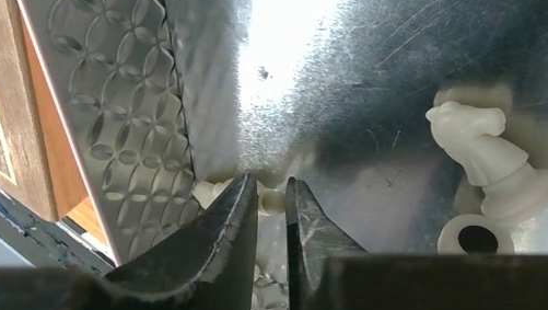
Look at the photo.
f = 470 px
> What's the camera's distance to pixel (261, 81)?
14.4cm
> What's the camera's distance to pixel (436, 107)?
11.4cm
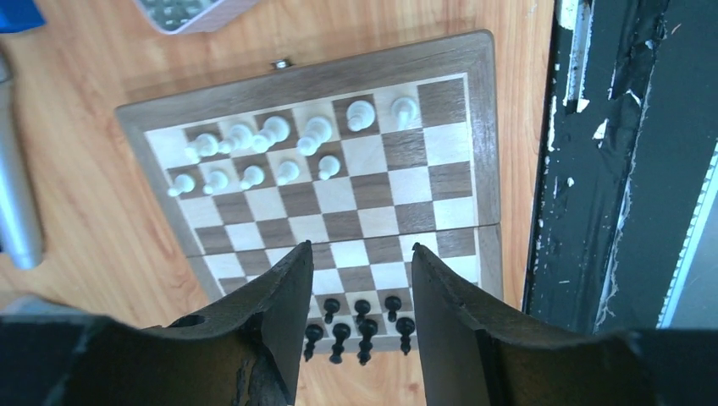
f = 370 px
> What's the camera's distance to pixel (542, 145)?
28.7cm
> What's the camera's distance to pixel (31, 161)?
34.8cm
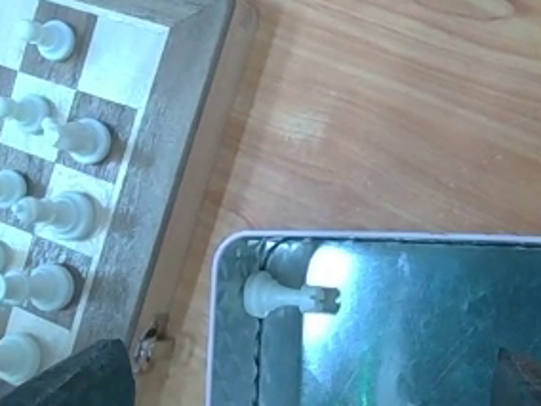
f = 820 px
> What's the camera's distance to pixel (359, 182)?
31.6cm
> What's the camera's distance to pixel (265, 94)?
33.5cm
